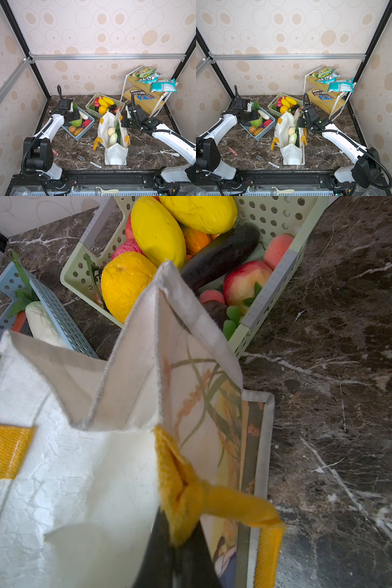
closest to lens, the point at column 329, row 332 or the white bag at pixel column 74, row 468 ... white bag at pixel column 74, row 468
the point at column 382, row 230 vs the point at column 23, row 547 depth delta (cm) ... 9.0
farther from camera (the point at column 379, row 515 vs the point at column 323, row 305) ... point at column 323, row 305
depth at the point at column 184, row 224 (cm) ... 28.6
